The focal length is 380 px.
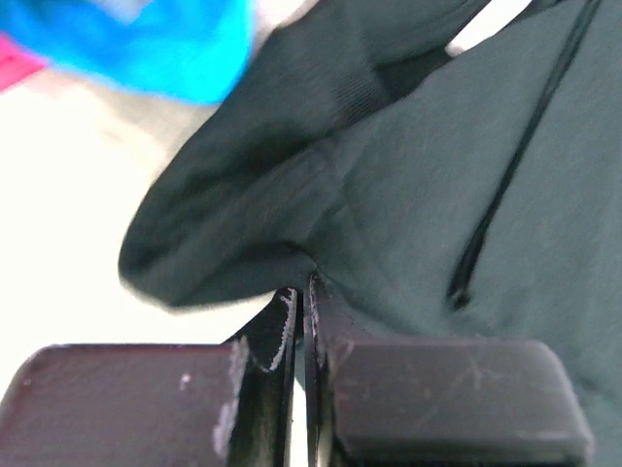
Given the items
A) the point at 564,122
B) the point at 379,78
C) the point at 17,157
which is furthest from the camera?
the point at 564,122

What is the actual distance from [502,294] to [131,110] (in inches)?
6.82

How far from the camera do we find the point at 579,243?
190 millimetres

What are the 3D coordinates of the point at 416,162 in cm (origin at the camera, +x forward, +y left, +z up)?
(15.3, -4.2, 2.9)

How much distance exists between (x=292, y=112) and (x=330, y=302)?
0.209 feet

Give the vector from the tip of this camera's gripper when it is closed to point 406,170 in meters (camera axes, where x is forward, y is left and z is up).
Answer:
(0.003, -0.041, 0.044)

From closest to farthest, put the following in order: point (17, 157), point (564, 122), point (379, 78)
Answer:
point (17, 157) < point (379, 78) < point (564, 122)

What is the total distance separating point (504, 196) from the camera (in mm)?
171

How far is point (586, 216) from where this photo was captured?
18.8cm

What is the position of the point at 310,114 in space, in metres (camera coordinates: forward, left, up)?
(0.130, 0.000, 0.041)

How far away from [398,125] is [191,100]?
0.08m

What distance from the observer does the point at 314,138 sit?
0.446 ft

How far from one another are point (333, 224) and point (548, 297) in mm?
126

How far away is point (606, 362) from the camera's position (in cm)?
21.9

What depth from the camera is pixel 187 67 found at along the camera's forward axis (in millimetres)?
104

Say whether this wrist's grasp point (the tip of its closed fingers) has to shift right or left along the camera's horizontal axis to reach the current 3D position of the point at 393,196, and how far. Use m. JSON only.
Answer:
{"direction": "right", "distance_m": 0.036}

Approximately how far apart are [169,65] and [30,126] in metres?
0.05

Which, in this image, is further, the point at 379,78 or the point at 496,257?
the point at 496,257

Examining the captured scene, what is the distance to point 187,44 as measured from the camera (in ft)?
0.33

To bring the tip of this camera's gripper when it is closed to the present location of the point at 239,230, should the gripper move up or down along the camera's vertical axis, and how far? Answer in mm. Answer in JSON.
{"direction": "up", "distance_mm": 20}

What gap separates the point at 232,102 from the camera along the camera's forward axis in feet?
0.41

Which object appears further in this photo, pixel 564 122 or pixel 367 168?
pixel 564 122

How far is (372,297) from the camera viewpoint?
15.8 centimetres

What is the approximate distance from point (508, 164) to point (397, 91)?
66 mm

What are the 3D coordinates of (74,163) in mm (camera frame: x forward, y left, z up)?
(118, 74, 22)

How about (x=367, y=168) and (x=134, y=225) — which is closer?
(x=134, y=225)

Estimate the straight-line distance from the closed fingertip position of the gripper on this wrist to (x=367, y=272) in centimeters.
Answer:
2.7
